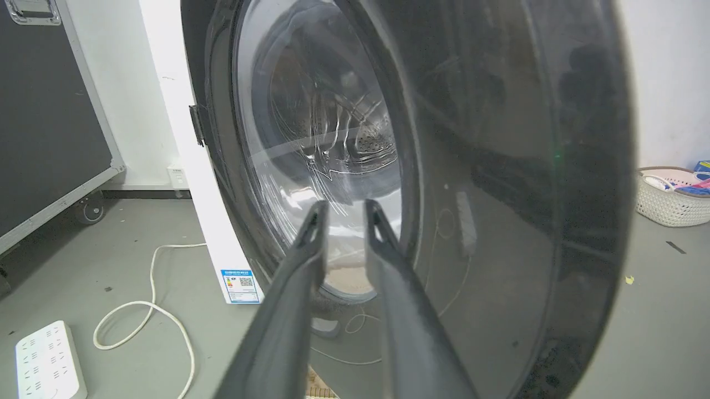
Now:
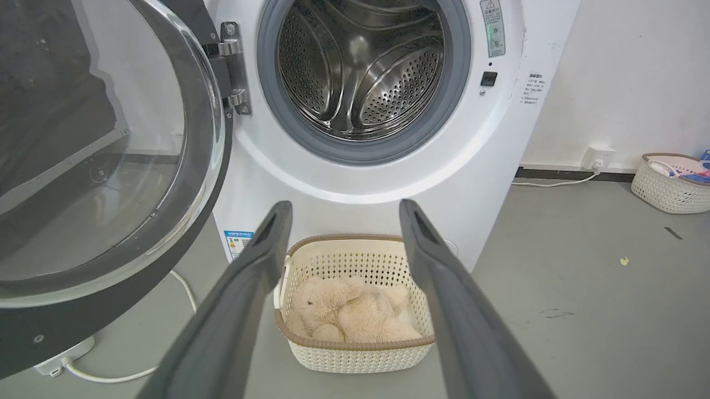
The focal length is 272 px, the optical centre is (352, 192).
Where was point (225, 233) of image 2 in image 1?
[222, 271]
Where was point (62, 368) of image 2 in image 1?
out of view
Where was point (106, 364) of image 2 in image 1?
out of view
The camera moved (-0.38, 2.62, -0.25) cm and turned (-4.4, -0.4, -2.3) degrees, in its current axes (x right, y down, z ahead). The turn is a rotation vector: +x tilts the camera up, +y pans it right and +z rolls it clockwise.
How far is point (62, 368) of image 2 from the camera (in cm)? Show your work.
Same point in image 1: out of view, so can't triangulate
Estimated depth ~ 48.4 cm
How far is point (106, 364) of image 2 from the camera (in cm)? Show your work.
Same point in image 1: out of view, so can't triangulate
Estimated depth ~ 49.7 cm
